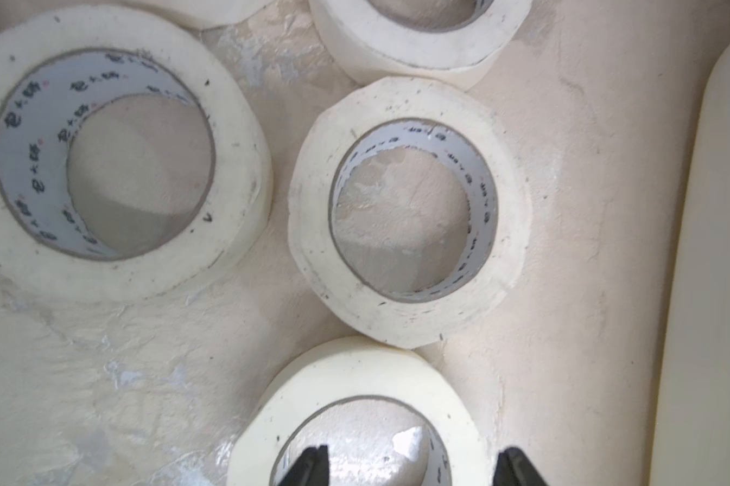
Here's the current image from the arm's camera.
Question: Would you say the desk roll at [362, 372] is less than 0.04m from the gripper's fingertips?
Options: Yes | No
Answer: No

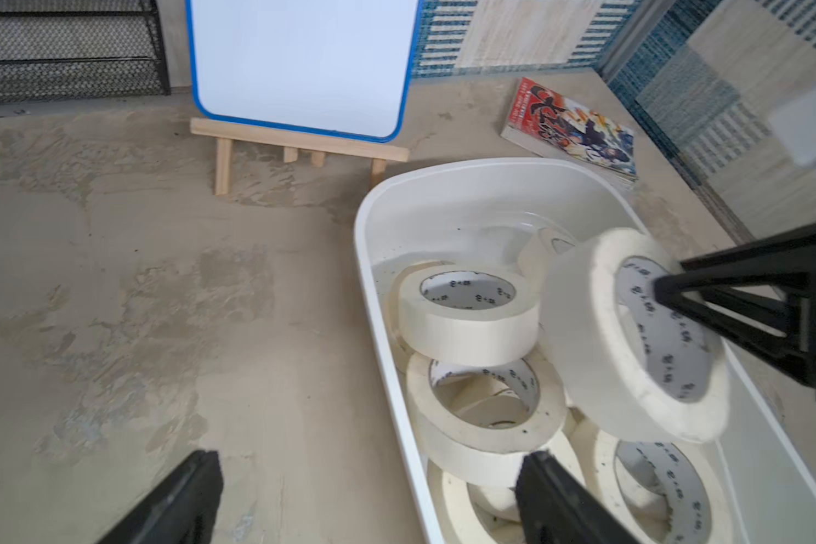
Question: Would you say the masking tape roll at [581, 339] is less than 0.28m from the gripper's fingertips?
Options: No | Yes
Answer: Yes

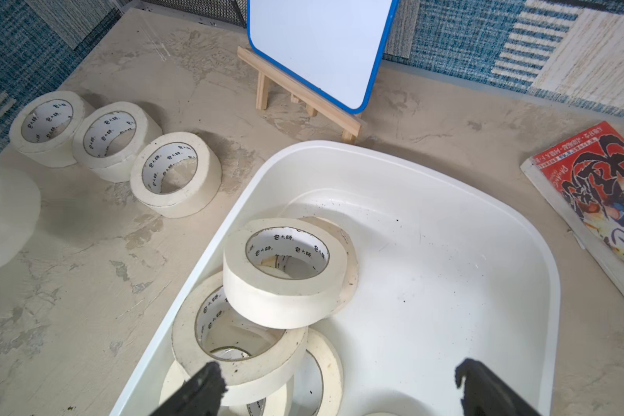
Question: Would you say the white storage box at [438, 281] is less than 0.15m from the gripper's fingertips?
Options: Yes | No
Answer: No

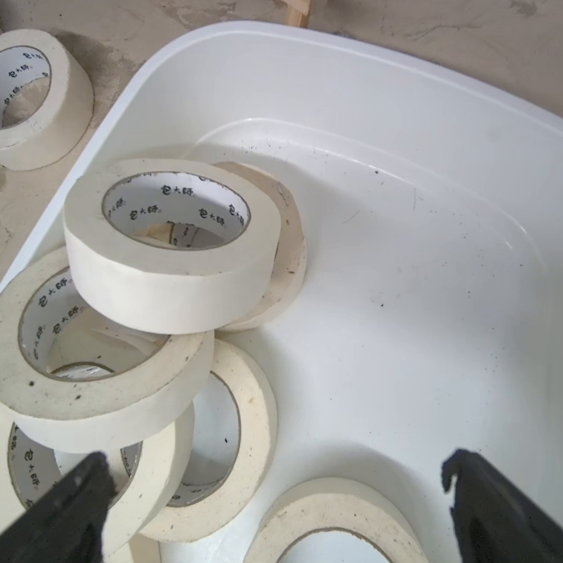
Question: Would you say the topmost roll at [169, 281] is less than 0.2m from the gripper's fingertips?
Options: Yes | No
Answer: Yes

